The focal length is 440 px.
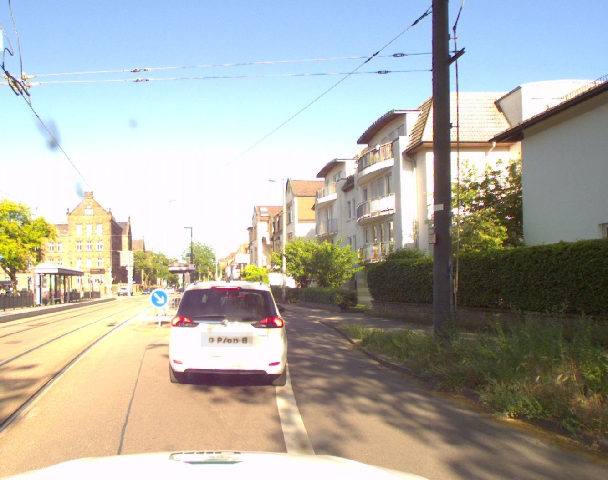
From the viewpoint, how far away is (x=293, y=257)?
116 feet

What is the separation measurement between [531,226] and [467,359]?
13.8m

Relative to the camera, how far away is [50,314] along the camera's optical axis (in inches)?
909

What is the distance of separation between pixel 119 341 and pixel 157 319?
18.4ft

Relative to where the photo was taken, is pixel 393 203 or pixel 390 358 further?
pixel 393 203

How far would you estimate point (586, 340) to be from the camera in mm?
6311

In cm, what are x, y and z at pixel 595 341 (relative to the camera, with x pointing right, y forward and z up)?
(349, 645, -130)

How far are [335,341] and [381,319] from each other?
5962mm

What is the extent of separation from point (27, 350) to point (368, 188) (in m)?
25.1

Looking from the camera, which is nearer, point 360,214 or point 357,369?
point 357,369

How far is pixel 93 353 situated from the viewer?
916 cm

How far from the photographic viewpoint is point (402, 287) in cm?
1748

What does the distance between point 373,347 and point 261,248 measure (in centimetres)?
5745

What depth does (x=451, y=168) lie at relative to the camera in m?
9.76

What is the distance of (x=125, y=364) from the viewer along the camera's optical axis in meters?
8.01

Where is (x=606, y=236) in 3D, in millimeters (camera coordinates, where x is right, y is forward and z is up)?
(9021, 16480, -42)

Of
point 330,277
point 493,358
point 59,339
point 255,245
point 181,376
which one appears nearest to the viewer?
point 181,376

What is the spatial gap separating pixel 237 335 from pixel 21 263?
5189 cm

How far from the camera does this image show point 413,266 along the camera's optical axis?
16.9 meters

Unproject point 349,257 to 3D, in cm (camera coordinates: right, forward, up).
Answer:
(256, 3004, -122)

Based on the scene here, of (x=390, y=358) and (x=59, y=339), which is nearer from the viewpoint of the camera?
(x=390, y=358)

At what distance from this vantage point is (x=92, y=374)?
6.87 m

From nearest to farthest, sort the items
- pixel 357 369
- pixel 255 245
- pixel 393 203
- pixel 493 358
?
pixel 493 358
pixel 357 369
pixel 393 203
pixel 255 245
